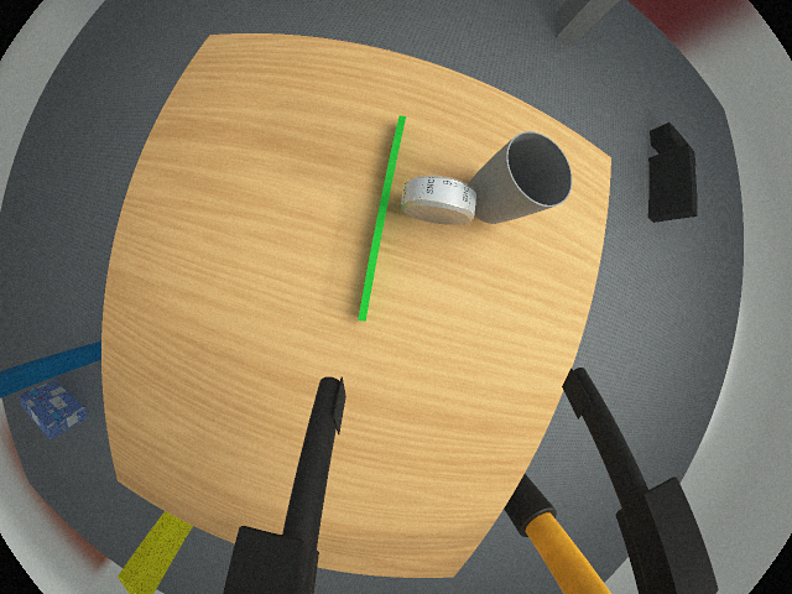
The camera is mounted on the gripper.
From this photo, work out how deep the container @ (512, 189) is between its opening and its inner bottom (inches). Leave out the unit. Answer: 4.9
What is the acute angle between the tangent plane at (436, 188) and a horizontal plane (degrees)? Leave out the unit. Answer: 18
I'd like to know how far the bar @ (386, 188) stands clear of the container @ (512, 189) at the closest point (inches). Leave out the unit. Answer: 3.9
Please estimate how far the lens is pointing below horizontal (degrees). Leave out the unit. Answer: 83
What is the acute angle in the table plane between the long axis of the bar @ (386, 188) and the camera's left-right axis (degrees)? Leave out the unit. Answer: 79
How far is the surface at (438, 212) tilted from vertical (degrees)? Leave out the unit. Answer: 1
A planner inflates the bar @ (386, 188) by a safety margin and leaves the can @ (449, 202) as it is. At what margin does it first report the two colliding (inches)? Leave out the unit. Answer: 0.7
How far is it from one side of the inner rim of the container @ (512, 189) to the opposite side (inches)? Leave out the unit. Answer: 3.1
